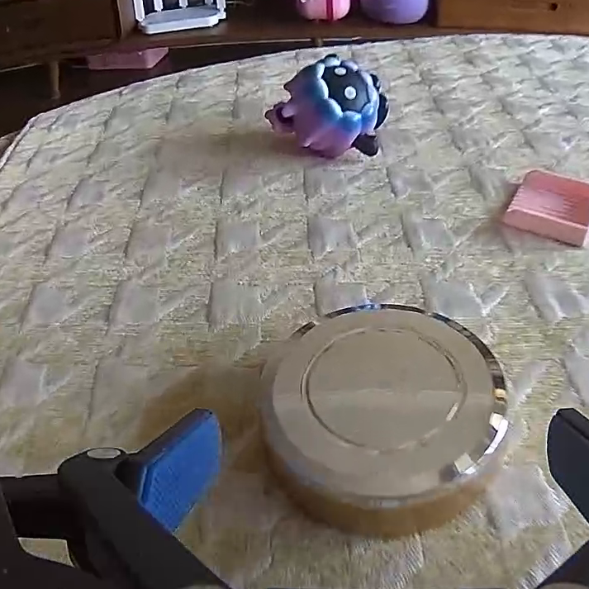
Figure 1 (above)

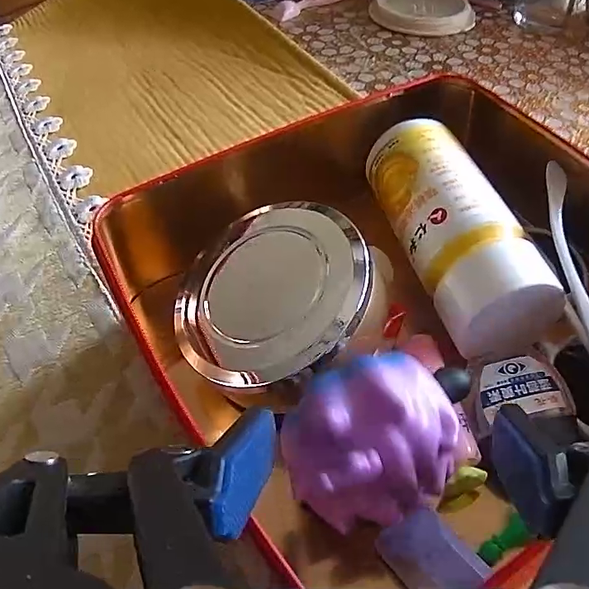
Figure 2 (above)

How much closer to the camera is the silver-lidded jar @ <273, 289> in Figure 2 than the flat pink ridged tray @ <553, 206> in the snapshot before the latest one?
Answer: 80 mm
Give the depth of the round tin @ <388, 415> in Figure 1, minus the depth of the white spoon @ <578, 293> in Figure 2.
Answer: -37 mm
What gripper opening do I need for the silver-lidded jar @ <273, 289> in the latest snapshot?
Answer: ~76 mm
